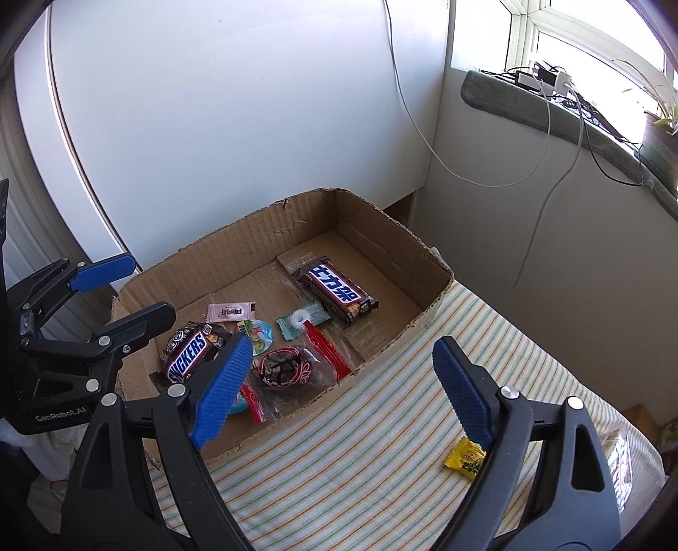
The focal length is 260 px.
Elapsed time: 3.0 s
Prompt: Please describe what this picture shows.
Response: A robotic gripper with blue pads is positioned near an open cardboard box containing several wrapped snacks, with a small yellow packet lying outside the box.

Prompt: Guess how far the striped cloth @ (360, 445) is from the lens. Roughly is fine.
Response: 16 cm

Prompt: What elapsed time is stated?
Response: 3.0 s

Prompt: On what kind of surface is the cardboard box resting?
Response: The box is resting on a surface covered with a striped cloth.

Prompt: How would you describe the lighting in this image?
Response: Bright daylight from a window

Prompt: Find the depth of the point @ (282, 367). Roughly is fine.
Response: 17 cm

